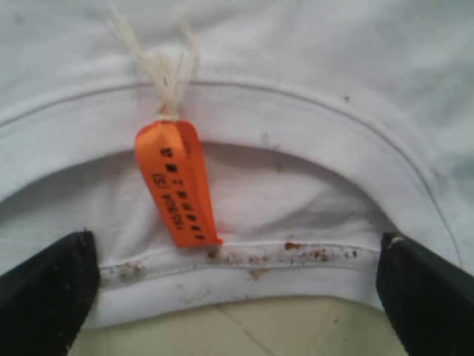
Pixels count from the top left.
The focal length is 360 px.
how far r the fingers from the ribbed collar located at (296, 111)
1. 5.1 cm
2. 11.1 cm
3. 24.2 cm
1
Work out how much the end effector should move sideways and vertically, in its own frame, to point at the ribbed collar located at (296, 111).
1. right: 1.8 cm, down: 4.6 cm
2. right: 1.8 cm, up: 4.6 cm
2
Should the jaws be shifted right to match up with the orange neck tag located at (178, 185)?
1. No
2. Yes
1
